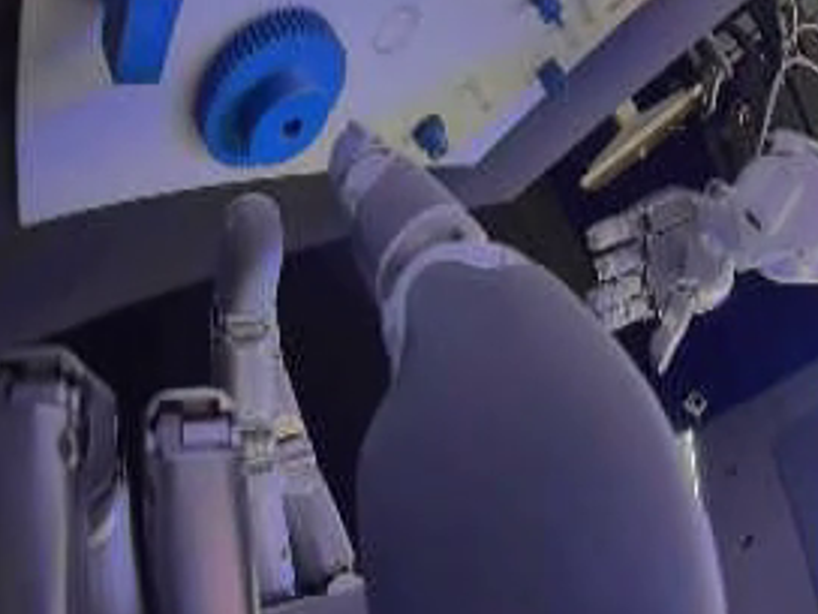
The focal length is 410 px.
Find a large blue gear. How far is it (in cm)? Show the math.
Pixel: (269, 97)
Edges: (211, 151), (330, 32)
Span in the image = sqrt((330 - 211)^2 + (151 - 32)^2) = 168 px
Physical span ≈ 5.6 cm
Distance = focal length * physical span / span in the image = 410 * 5.6 / 168 = 13.7 cm
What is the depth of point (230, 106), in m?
0.129
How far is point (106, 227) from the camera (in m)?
0.164
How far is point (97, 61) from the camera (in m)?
0.093
